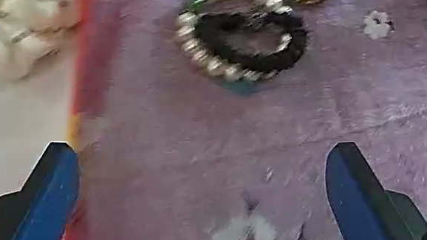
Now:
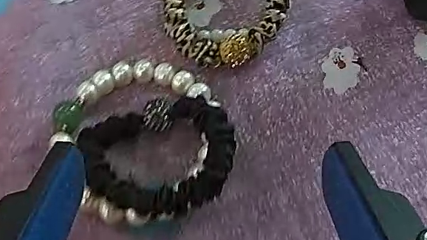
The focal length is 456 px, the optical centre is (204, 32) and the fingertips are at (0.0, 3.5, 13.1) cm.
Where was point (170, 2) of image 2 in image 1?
out of view
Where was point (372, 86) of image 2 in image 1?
[395, 40]
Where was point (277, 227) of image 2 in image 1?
[321, 103]
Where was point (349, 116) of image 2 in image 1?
[377, 52]
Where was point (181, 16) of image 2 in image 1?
out of view
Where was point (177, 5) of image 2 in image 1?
out of view
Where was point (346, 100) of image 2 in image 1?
[377, 43]
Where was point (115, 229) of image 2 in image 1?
[214, 80]
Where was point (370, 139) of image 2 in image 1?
[388, 70]
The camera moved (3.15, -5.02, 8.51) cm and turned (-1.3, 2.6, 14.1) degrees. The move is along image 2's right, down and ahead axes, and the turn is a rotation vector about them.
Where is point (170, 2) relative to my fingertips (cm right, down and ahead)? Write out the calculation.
Match in image 1: out of view, so can't triangulate
Estimated depth ~ 19.1 cm
Right of the camera = (x - centre x) * depth / focal length = (170 - 204) * 19.1 / 456 = -1.4 cm
Down from the camera = (y - centre y) * depth / focal length = (2 - 32) * 19.1 / 456 = -1.3 cm
From the fingertips = (right, down, depth) - fingertips = (-1.4, -1.3, 19.1) - (0.0, 3.5, 13.1) = (-1.4, -4.8, 6.0) cm
Between the fingers? no
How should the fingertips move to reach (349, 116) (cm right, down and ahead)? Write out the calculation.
Match in image 1: (377, 52)
Lens distortion: large, but it mostly cancels out here
Without the rotation = (377, 52) rotated by (1.3, -2.6, -14.1) degrees = (352, 2)
Parallax in y = 2 - 116 = -114 px
Pixels from centre = 2 - 32 = -30 px
Depth = (focal length * move down - pixels from centre * move ahead) / parallax = (456 * (-5.02) - (-30) * 8.51) / (-114) = (-2289.12 - (-255.3)) / (-114) = -2033.82 / (-114) = 17.8 cm
Right of the camera ~ 6.0 cm
Down from the camera ~ 3.5 cm
From the fingertips = (right, down, depth) - fingertips = (6.0, 3.5, 17.8) - (0.0, 3.5, 13.1) = (6.0, 0.0, 4.7) cm
Between the fingers? no
